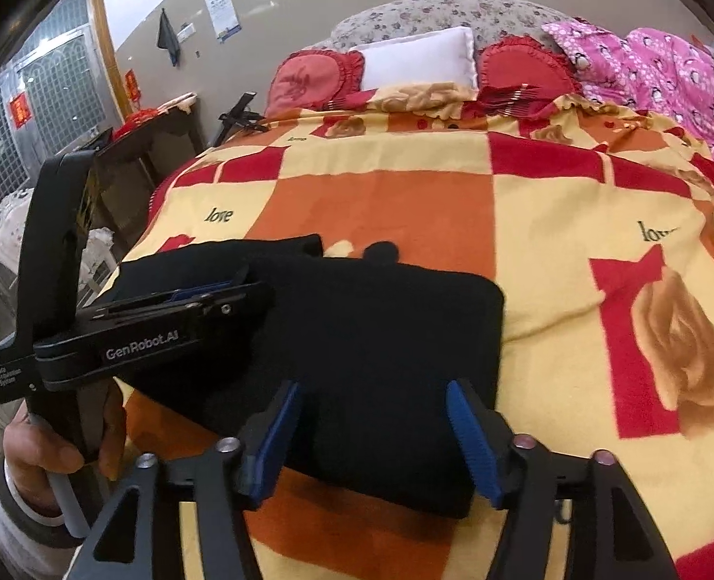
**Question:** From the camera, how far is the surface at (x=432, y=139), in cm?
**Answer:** roughly 27.3 centimetres

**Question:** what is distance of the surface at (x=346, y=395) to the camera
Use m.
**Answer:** roughly 0.128 metres

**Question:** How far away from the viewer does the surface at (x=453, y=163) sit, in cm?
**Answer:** roughly 26.4 centimetres

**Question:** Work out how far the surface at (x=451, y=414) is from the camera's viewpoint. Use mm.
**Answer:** roughly 102 millimetres

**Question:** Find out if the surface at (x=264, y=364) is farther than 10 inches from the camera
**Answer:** no

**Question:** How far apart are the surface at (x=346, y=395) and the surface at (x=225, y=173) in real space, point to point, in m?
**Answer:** roughly 0.386 metres

